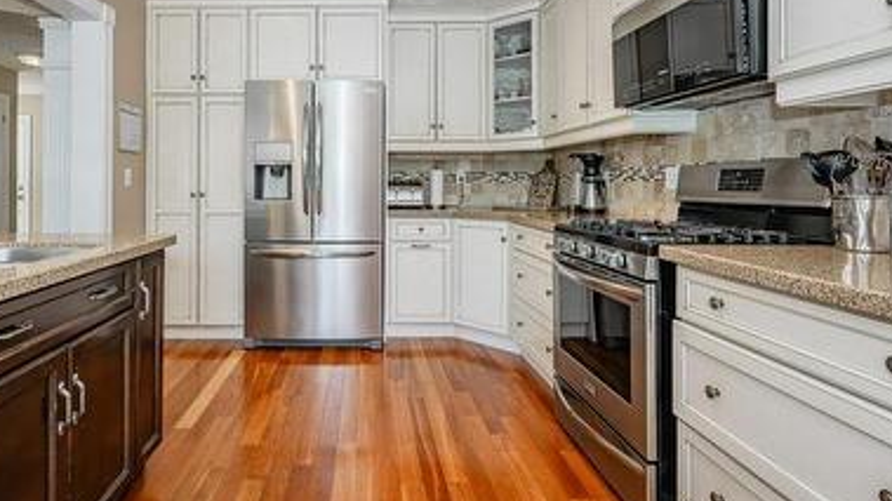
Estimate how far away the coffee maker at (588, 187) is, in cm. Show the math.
Opposite edges: (590, 152), (591, 214)
Real size ≈ 37.2 cm
Size in the image = sqrt((591 - 590)^2 + (214 - 152)^2) = 62 px
Focal length ≈ 600 px
Depth = focal length * real size / size in the image = 600 * 37.2 / 62 = 360.0 cm
